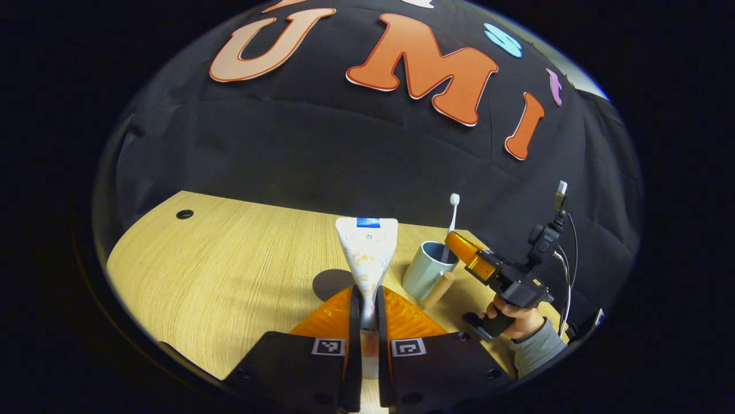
Taking depth into account, what's the distance between the point at <326, 97> and the point at <235, 145>?
around 0.271 m
Tell me how far into the scene the point at <239, 235> sits, measured from the camera.
around 0.355 m
Give the depth of the point at <235, 145> relative to the camera.
around 0.356 m
what is distance of the point at <326, 97> to the camera
around 0.328 m
How far away from the viewer does the point at <337, 79> sit?
around 0.302 m
